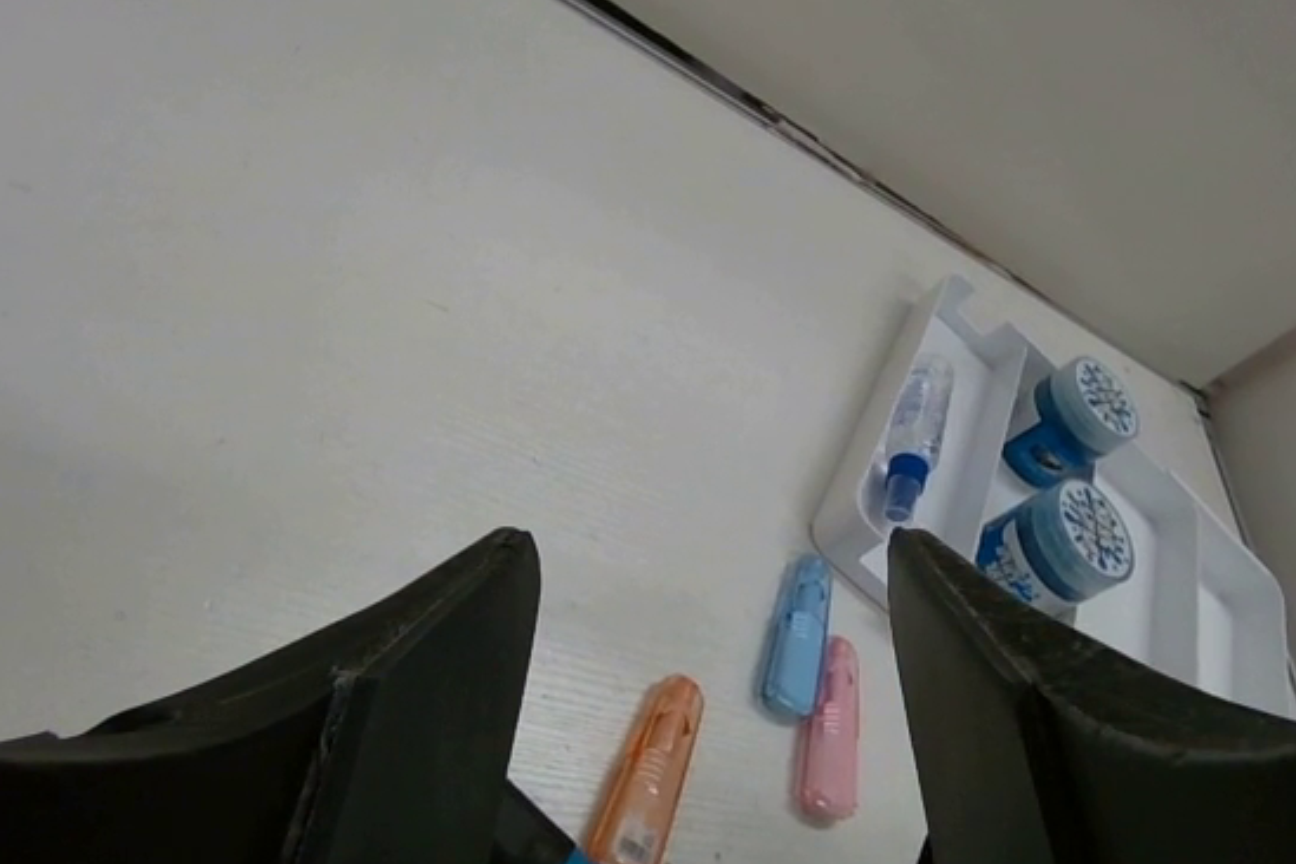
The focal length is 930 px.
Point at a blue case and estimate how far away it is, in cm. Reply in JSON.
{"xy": [799, 633], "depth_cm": 42.3}
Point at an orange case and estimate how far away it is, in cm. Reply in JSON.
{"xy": [645, 780], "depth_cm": 34.2}
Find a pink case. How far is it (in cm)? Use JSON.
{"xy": [832, 728], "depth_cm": 40.9}
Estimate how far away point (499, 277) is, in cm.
43.6
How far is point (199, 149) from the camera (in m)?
0.372
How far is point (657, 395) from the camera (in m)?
0.461
